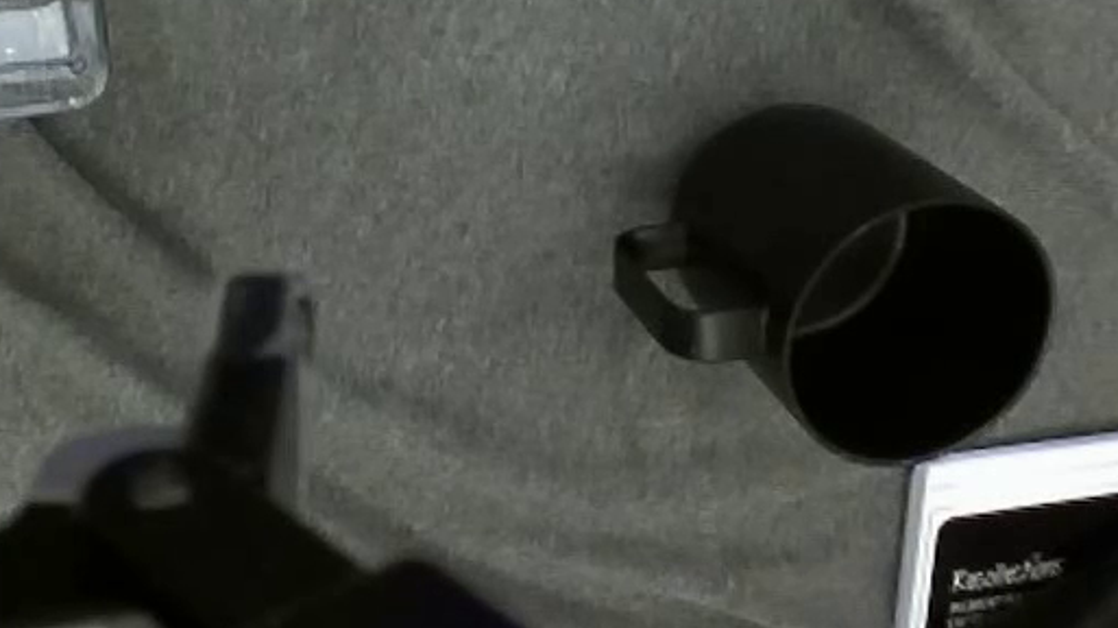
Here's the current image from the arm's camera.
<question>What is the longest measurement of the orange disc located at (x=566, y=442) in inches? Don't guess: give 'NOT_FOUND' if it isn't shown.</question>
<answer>NOT_FOUND</answer>
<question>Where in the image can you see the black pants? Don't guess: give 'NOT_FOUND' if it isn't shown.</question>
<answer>NOT_FOUND</answer>
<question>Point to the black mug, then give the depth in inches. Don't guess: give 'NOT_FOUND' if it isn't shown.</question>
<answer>(x=807, y=219), 18.4in</answer>
